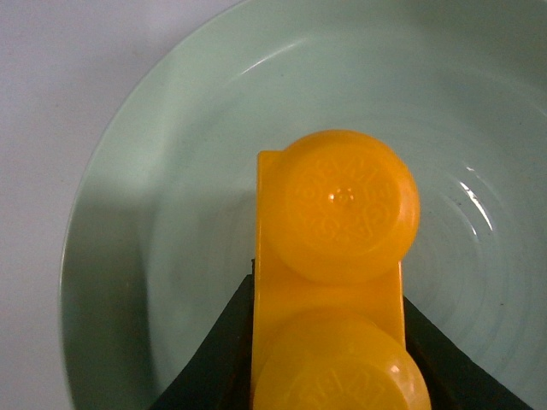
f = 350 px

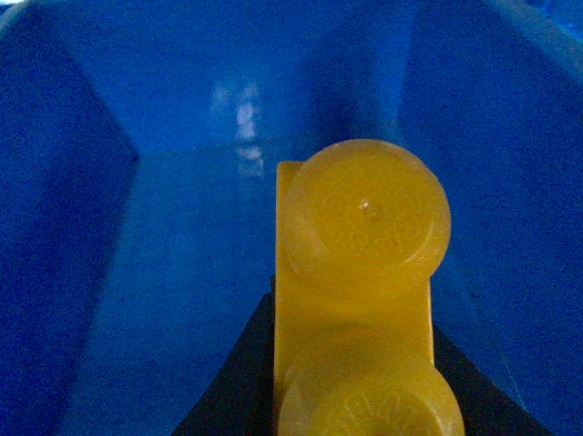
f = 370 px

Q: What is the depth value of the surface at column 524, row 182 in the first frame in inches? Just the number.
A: 4.2
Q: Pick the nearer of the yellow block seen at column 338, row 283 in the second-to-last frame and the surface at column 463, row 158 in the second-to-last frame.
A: yellow block seen at column 338, row 283 in the second-to-last frame
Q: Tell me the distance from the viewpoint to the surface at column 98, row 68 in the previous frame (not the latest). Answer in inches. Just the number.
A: 4.9
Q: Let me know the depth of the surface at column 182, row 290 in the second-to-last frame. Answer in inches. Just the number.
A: 4.3
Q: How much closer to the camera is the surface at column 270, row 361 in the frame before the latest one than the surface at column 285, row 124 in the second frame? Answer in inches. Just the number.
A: 13.3
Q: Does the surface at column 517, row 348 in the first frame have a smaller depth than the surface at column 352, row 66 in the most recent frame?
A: yes
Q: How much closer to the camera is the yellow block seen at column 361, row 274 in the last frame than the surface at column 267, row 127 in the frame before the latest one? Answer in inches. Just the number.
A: 2.0
